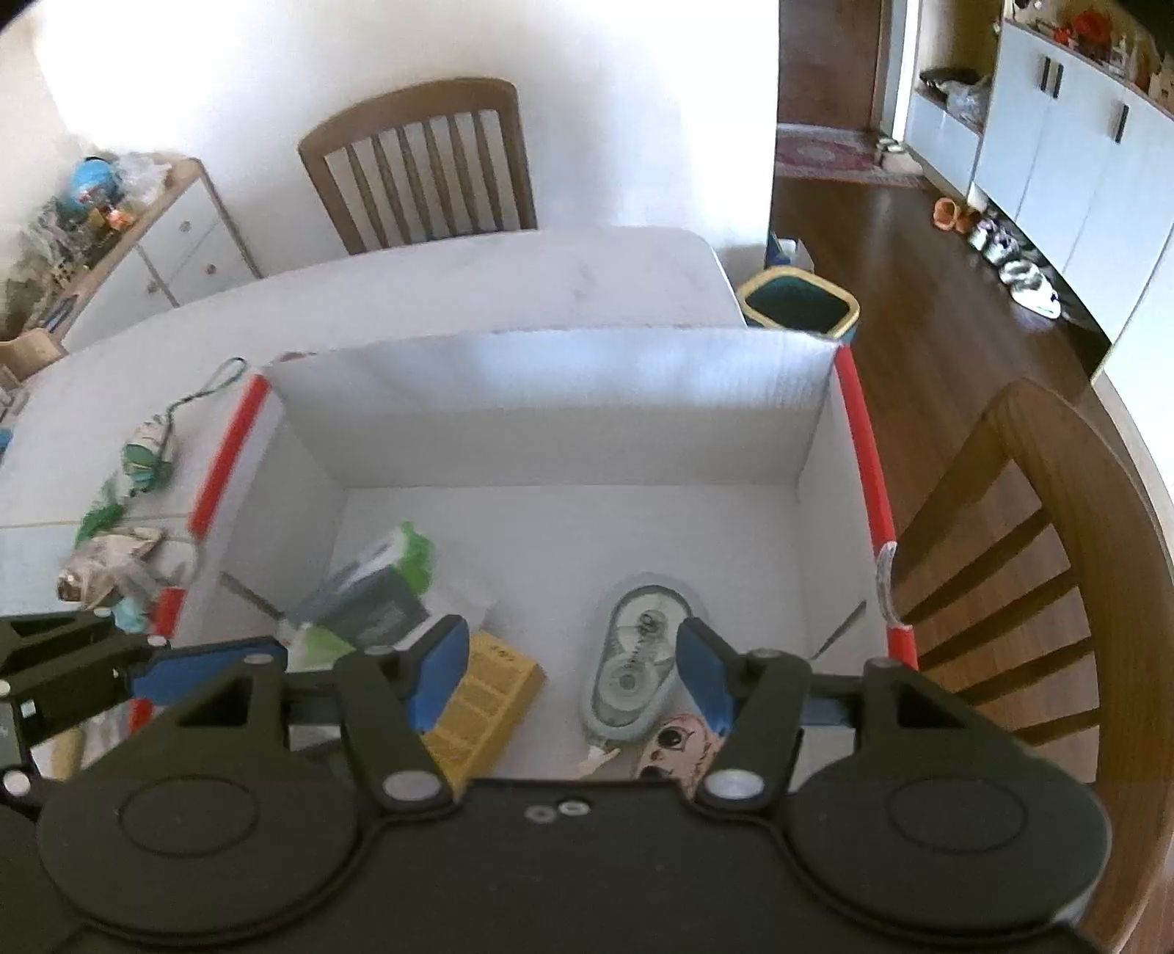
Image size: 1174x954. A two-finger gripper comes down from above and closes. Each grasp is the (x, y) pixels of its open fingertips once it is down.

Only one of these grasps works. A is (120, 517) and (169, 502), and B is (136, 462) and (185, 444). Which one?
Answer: B

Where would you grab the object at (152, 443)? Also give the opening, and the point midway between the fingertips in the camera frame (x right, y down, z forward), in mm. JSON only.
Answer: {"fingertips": [[128, 481], [184, 455]], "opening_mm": 77, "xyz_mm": [-358, -28, 367]}

